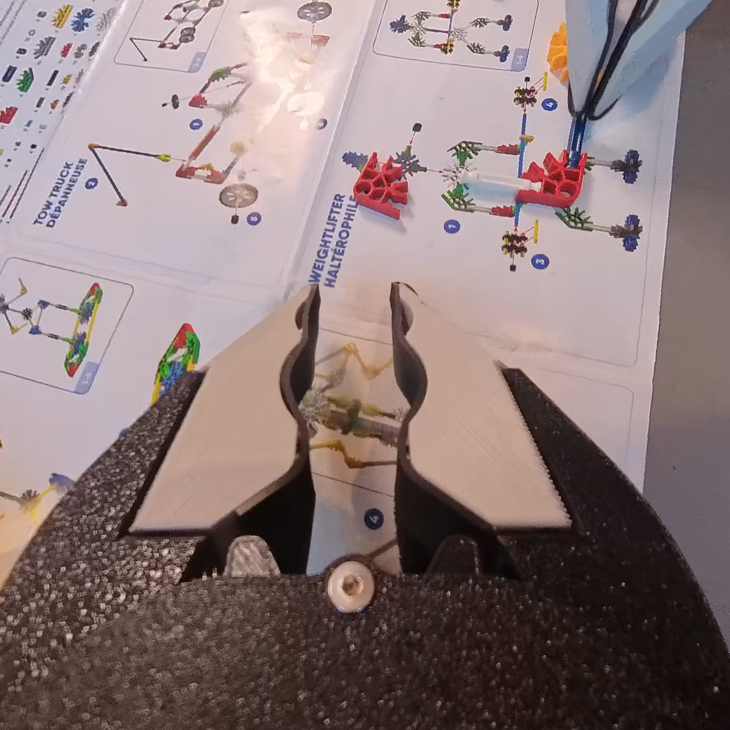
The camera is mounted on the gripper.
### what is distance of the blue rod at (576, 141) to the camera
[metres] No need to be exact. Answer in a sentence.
Relative to the camera, the blue rod at (576, 141) sits at a depth of 0.16 m.

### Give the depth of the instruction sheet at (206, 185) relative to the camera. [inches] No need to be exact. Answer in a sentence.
In camera coordinates, the instruction sheet at (206, 185) has a depth of 7 in.

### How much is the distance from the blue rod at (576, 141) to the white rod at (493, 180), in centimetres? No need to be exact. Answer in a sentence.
Taking depth into account, the blue rod at (576, 141) and the white rod at (493, 180) are 4 cm apart.

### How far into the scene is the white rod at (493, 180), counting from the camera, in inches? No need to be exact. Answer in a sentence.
The camera sees the white rod at (493, 180) at a depth of 6 in.

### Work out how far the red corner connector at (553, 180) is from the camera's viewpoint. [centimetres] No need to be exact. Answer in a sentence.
The red corner connector at (553, 180) lies at roughly 17 cm from the camera.

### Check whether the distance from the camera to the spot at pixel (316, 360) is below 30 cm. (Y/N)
Y

